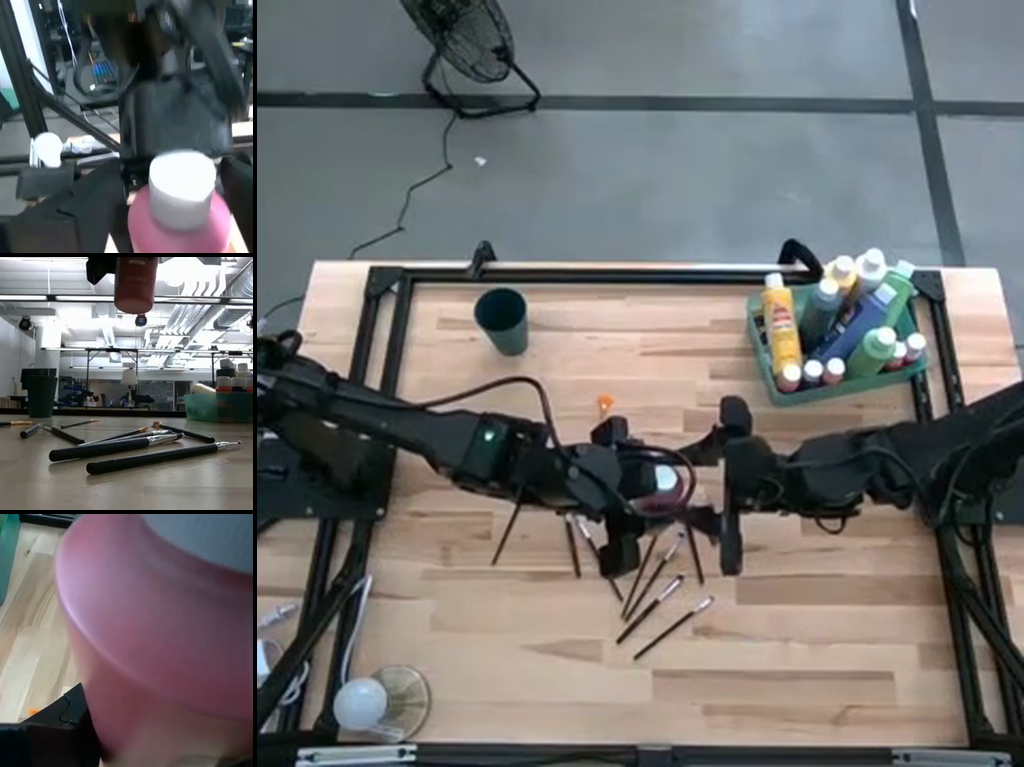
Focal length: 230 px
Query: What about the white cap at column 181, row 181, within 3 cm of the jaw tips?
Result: yes
